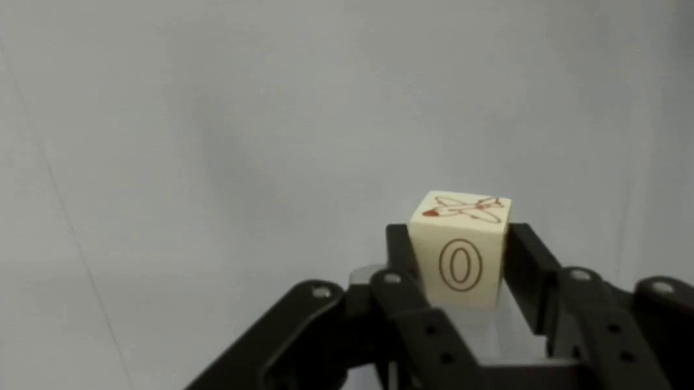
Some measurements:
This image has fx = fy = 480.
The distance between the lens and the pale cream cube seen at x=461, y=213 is 160 mm.
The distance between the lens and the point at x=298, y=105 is 162 mm.
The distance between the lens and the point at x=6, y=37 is 112 mm.
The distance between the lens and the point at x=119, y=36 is 126 mm.
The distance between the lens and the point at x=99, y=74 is 125 mm.
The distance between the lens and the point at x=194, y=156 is 145 mm.
